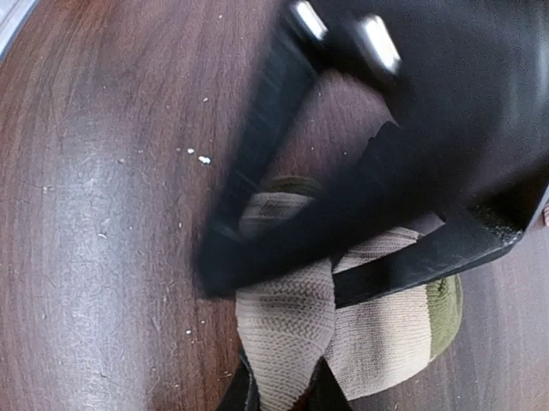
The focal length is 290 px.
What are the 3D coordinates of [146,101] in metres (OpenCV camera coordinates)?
(-0.060, -0.047, 0.118)

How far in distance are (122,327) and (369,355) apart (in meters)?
0.097

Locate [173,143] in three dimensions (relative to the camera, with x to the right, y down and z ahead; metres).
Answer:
(-0.044, -0.025, 0.116)

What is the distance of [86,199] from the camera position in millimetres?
97

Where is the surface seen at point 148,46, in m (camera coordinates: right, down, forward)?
(-0.069, -0.084, 0.129)

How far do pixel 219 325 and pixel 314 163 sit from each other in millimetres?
82

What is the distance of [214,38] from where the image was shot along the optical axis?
0.144 metres

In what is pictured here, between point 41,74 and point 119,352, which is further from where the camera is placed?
point 41,74

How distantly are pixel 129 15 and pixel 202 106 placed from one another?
8.7 centimetres

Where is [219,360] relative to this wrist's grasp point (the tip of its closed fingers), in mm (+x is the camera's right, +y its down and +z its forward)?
(-23, 2, 1)

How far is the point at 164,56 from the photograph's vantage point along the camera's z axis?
0.425 feet

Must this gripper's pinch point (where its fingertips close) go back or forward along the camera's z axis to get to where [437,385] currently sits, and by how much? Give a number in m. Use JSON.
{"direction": "forward", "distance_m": 0.022}

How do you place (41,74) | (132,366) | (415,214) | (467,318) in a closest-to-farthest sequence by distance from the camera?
1. (415,214)
2. (132,366)
3. (41,74)
4. (467,318)

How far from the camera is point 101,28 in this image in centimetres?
12.4

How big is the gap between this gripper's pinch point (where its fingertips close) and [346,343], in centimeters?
2.8

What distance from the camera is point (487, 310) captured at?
140 mm

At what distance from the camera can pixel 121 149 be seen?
0.108 m

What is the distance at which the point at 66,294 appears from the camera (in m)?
0.083

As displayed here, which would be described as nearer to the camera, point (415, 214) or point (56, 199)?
point (415, 214)

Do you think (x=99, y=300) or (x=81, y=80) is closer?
(x=99, y=300)

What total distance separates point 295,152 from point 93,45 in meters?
0.125

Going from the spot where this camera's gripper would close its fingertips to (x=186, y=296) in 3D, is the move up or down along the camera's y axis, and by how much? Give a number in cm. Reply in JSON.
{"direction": "up", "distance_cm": 2.1}

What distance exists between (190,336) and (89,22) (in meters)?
0.177

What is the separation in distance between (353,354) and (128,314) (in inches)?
3.44

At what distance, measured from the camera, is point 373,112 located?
0.160 metres

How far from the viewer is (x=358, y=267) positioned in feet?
0.296

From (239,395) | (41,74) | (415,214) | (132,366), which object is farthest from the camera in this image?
(41,74)
